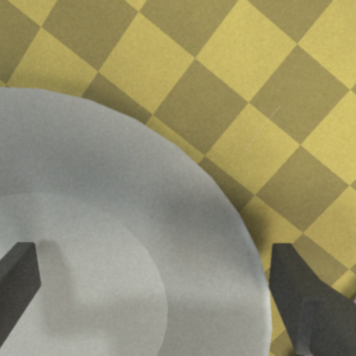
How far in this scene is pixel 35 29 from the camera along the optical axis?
0.113 metres

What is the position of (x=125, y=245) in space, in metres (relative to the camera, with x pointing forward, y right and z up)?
(0.128, -0.020, -0.026)

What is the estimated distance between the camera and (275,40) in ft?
0.368

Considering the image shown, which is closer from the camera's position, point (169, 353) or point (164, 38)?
point (164, 38)

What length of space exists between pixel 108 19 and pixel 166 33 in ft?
0.067

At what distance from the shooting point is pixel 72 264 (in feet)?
0.430

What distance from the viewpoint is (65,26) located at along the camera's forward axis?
0.113 metres

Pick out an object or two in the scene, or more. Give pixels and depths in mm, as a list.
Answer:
- plate (91, 229): 127 mm

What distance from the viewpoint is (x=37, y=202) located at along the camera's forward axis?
125 millimetres

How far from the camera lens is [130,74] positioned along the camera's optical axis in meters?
0.116

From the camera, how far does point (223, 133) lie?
4.74 inches

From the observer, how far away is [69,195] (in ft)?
0.404

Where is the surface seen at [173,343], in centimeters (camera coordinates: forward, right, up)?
(13.6, -0.2, -6.8)

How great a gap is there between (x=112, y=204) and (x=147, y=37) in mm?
60

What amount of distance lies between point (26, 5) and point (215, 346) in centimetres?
14.1

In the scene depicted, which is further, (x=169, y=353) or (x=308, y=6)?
(x=169, y=353)

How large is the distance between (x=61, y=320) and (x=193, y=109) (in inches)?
4.01
